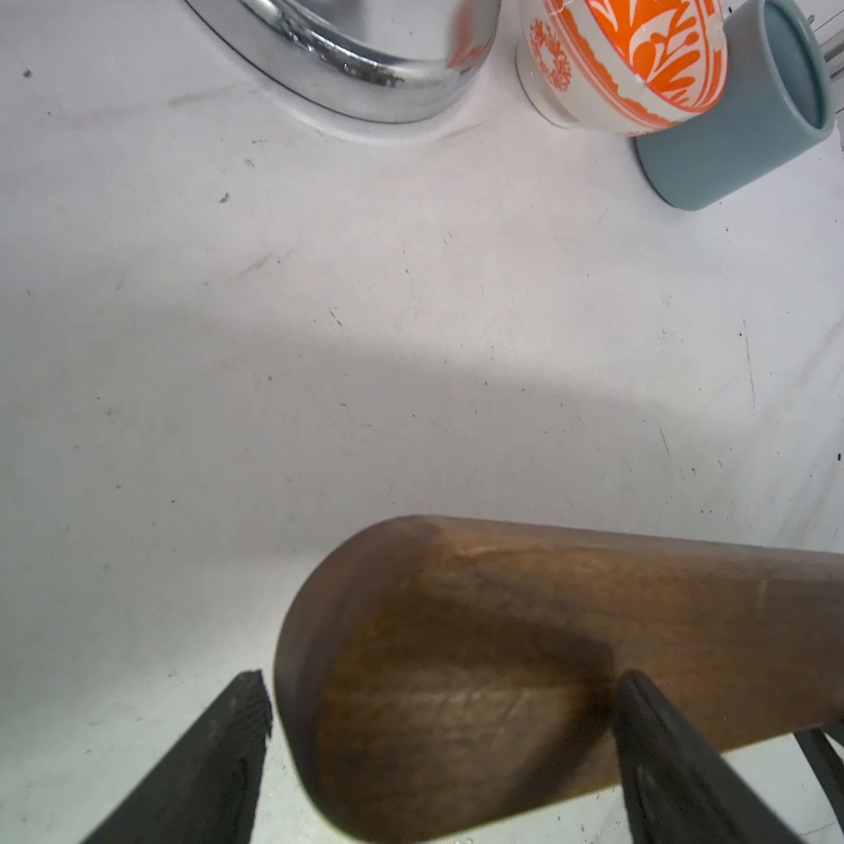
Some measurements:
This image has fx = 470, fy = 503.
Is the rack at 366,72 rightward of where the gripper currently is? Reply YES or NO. NO
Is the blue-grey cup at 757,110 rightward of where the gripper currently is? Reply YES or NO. YES
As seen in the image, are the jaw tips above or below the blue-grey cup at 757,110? below
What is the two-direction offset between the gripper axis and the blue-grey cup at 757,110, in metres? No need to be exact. 0.16 to the right / 0.11 up
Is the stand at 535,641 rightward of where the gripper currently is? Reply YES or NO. YES
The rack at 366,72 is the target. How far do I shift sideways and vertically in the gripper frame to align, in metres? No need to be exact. 0.02 to the left / 0.12 up
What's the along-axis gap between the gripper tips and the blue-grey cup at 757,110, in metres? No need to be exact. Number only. 0.20
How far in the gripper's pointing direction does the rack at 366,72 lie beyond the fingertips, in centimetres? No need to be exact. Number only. 14
